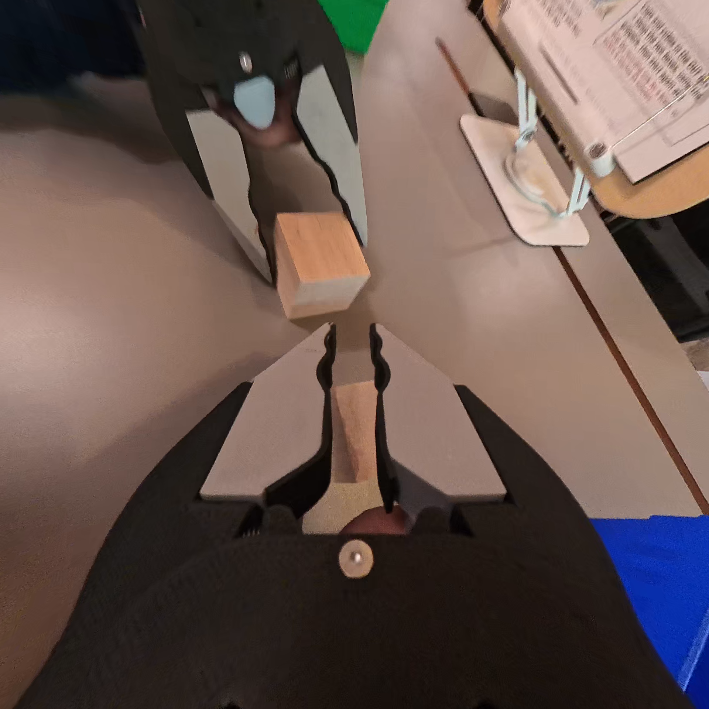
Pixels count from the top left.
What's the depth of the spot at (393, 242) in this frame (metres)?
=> 0.294 metres
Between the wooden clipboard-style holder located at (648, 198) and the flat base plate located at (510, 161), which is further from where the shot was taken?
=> The flat base plate
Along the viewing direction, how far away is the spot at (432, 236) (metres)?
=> 0.318 metres
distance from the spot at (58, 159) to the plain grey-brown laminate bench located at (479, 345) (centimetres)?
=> 35.5 centimetres
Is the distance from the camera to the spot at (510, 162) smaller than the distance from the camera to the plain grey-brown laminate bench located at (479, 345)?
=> No
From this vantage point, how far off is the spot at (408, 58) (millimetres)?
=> 439 millimetres
